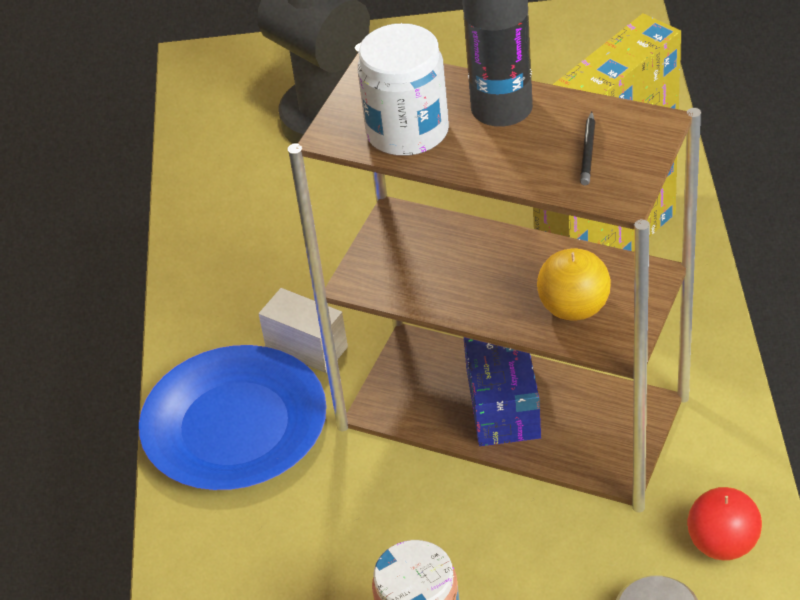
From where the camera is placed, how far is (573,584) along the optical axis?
6.087 ft

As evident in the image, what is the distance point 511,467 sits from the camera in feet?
6.421

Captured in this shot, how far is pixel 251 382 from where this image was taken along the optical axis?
6.830ft

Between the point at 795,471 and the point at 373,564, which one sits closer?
the point at 373,564

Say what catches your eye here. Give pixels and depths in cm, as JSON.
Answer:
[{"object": "plate", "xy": [232, 417], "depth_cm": 204.8}, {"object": "pen", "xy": [587, 150], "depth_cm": 167.8}]

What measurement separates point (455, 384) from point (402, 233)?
21.2 cm

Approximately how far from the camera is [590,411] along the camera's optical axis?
2.002 m

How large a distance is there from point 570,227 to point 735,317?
0.748ft

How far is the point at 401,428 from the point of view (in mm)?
2009

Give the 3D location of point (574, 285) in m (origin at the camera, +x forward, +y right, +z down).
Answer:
(1.773, 0.171, -0.014)

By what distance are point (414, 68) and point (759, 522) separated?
59.1 cm

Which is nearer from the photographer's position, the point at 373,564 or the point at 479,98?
the point at 479,98

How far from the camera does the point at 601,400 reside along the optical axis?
2011 millimetres

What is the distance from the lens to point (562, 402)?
201.4 cm

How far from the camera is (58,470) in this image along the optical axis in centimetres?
292.6

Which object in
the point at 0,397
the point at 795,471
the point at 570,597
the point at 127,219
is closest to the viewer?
the point at 570,597

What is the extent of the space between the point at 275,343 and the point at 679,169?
1.860ft

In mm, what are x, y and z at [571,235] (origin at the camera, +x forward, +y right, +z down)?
(2046, 194, -73)
